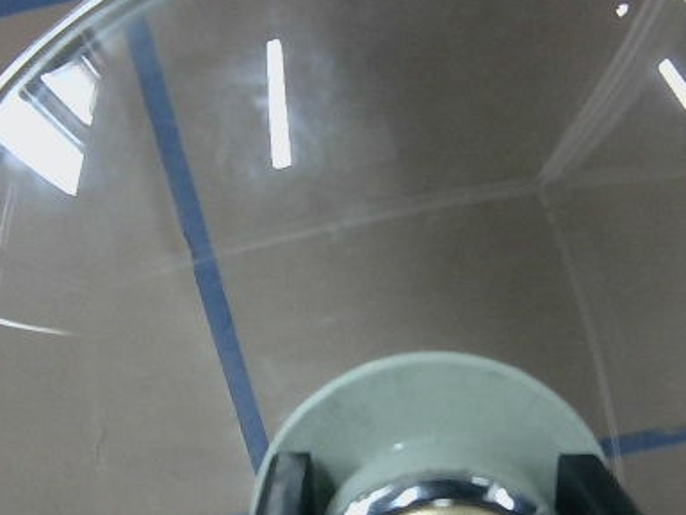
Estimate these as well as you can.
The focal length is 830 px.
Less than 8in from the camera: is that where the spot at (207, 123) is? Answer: no
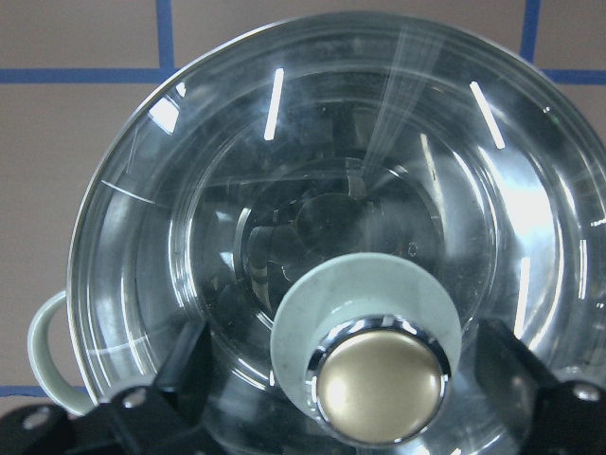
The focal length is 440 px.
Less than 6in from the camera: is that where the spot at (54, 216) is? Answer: no
